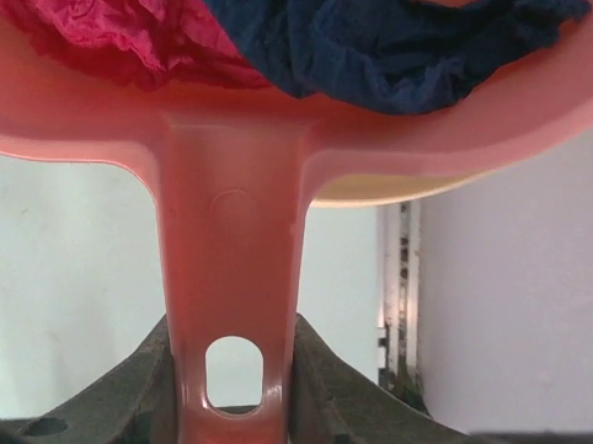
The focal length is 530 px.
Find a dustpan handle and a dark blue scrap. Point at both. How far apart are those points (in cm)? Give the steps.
Dustpan handle: at (231, 209), depth ≈ 9.6 cm
Dark blue scrap: at (391, 51), depth ≈ 9.5 cm
Gap in the image plane ≈ 4.1 cm
Depth gap = 9.6 - 9.5 = 0.1 cm
Total distance = sqrt(gap in the image plane^2 + depth gap^2) = sqrt(4.1^2 + 0.1^2) = 4.1 cm
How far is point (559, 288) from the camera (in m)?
0.263
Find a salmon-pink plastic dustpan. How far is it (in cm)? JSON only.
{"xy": [235, 154], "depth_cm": 9.3}
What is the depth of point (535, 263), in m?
0.284
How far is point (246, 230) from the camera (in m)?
0.098
